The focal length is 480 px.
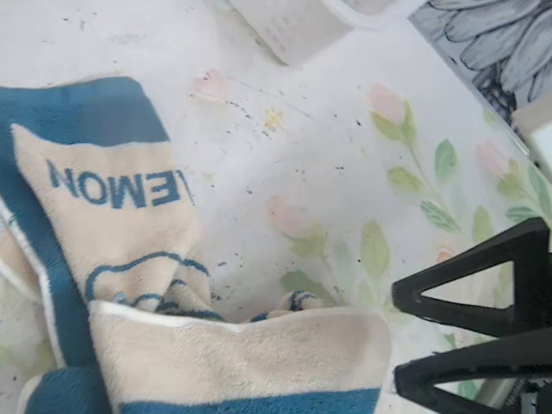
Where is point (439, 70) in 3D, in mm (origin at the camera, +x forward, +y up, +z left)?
(613, 141, -172)

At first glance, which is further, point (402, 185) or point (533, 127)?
point (402, 185)

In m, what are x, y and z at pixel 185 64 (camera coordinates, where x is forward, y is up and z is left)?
(0.438, 0.121, 0.085)

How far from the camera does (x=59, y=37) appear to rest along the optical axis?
383 mm

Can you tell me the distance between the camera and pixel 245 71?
1.542ft

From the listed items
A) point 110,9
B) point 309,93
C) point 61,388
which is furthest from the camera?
point 309,93

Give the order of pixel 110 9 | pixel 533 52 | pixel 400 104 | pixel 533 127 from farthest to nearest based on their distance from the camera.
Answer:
pixel 533 52 > pixel 400 104 > pixel 110 9 > pixel 533 127

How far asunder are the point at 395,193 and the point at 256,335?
0.249m

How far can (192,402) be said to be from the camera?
0.263 metres

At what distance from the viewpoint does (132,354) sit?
25.8 cm

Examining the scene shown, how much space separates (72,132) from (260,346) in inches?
7.91

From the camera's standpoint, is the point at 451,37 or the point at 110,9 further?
the point at 451,37

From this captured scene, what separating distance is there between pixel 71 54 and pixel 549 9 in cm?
52.3

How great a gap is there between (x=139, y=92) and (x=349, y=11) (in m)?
0.170

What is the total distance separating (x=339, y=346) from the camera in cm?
32.6

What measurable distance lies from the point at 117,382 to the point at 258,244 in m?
0.184

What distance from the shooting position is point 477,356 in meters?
0.222

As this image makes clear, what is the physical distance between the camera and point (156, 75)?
41.8 centimetres

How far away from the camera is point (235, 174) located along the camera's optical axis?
0.421 meters

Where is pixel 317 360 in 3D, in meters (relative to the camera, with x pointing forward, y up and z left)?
(0.313, -0.089, -0.022)

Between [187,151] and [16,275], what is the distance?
171mm

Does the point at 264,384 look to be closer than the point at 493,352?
No

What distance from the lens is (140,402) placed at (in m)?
0.248
